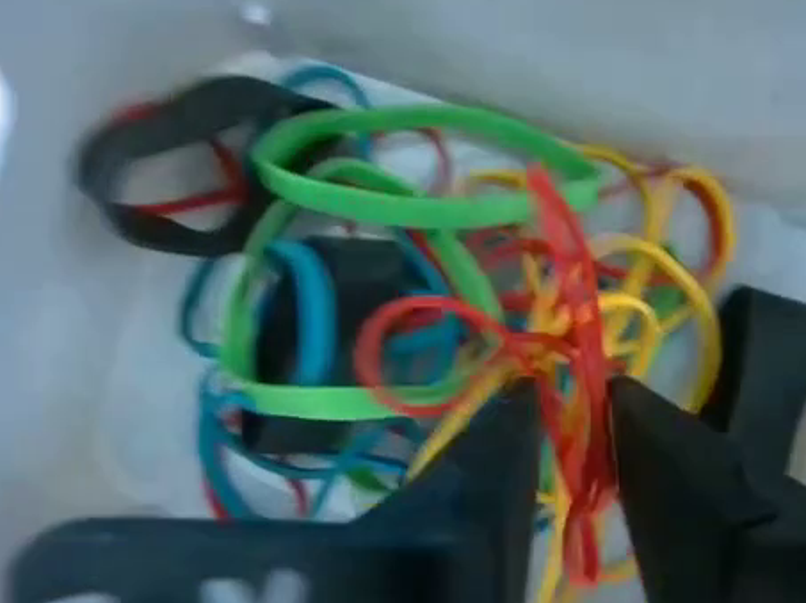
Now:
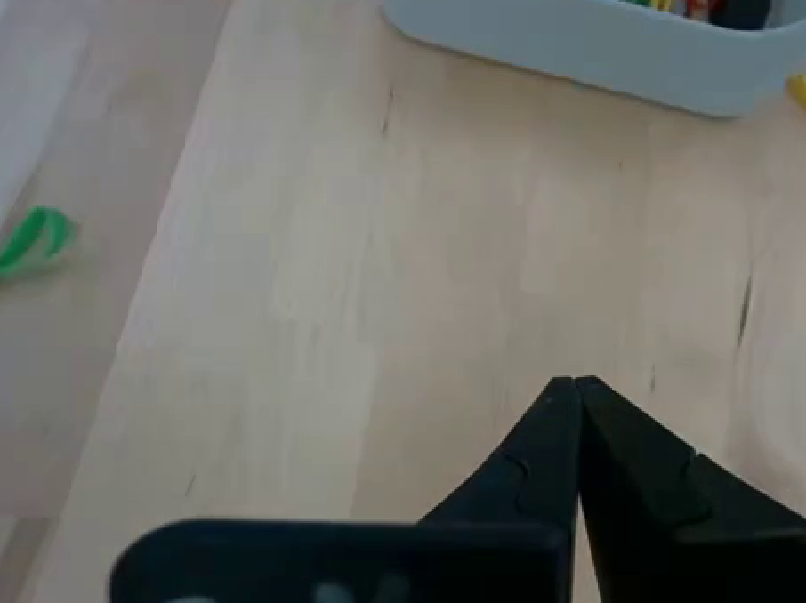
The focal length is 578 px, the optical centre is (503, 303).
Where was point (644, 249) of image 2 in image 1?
out of view
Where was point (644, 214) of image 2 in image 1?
out of view
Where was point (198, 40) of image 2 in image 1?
out of view
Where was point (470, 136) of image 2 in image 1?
out of view
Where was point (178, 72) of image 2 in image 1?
out of view
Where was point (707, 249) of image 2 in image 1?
out of view
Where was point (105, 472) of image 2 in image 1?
out of view
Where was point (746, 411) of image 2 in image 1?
out of view
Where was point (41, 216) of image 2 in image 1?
out of view
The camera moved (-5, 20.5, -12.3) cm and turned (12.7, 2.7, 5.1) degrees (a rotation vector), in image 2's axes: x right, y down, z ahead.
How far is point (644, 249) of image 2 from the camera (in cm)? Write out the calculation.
Same point in image 1: out of view, so can't triangulate
Depth ~ 24.2 cm
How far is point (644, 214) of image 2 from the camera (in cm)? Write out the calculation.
Same point in image 1: out of view, so can't triangulate
Depth ~ 24.5 cm
